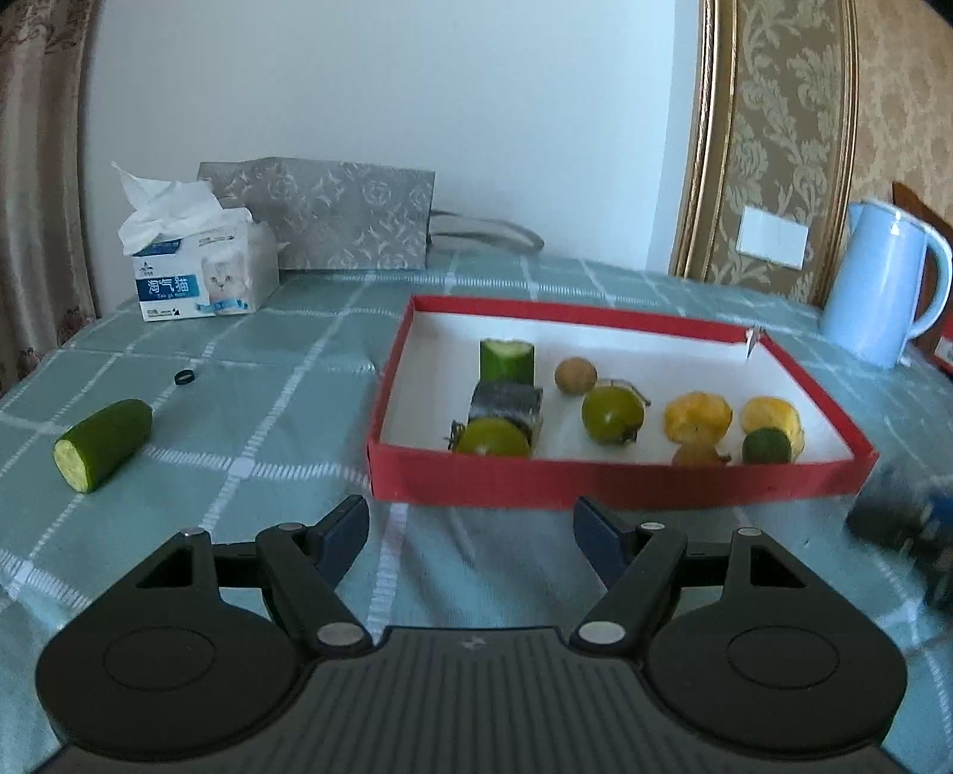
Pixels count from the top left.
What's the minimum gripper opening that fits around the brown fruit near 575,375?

Approx. 2.8 centimetres.

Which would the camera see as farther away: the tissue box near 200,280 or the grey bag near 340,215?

The grey bag.

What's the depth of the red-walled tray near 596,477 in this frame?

Approx. 19.1 centimetres.

